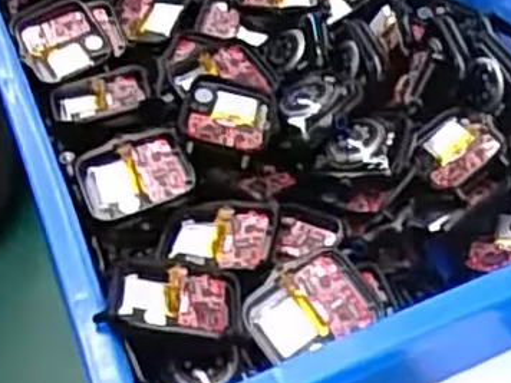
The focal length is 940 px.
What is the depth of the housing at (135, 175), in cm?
37.3
